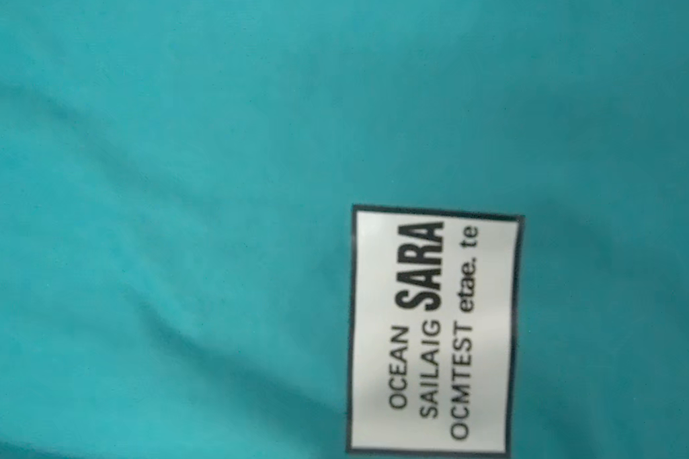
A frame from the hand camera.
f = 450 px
<question>Suppose a fan blew on the soft teal jersey t-shirt at (111, 68) from the side that faces away from the centre of the picture. Which way would it get pushed, left or right?</question>
<answer>right</answer>
<question>If the goal is to get the soft teal jersey t-shirt at (111, 68) nearer the photo's vertical midline, should I tap its left or right side?</question>
<answer>left</answer>
